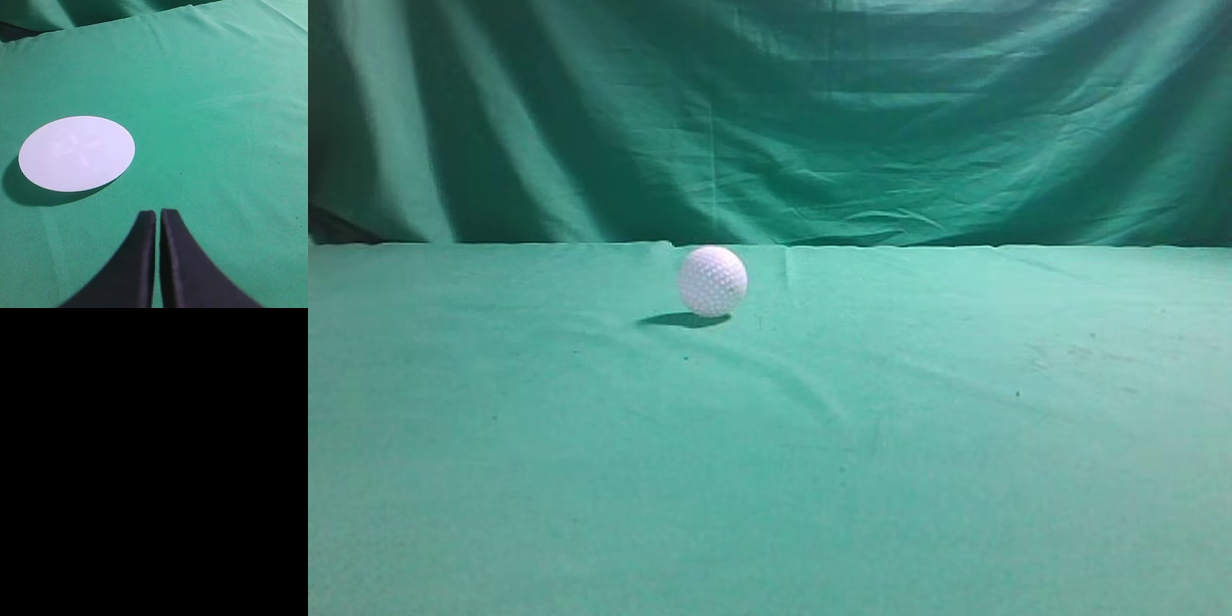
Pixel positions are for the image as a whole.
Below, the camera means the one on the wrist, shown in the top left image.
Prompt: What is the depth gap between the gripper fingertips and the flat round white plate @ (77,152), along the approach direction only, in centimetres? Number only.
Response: 21.7

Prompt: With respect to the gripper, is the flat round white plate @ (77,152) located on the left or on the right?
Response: left

